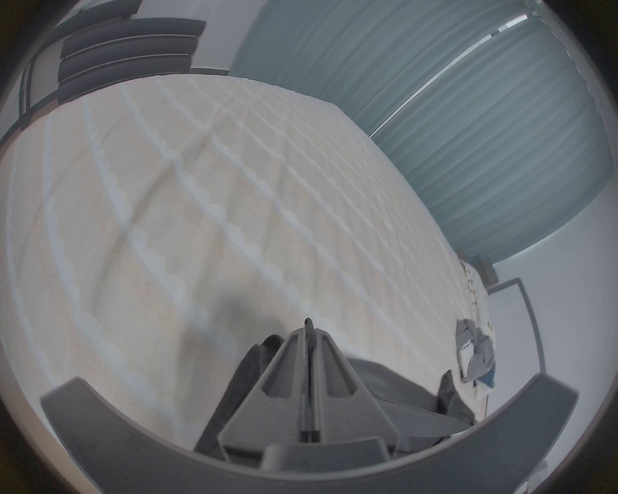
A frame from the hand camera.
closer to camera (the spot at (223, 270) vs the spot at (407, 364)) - the spot at (223, 270)
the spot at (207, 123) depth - 0.20 m
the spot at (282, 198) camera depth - 0.22 m
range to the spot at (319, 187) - 0.28 m
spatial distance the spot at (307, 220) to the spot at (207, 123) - 0.23 m
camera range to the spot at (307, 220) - 0.23 m
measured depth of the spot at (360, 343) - 0.19 m
